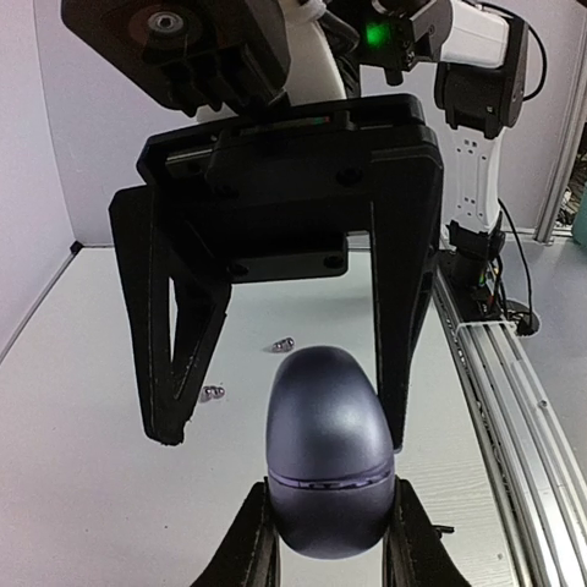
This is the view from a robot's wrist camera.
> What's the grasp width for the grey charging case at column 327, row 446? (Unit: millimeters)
26 millimeters
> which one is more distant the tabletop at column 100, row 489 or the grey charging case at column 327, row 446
the tabletop
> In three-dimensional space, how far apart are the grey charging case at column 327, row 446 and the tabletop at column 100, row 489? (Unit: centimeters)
45.0 centimeters
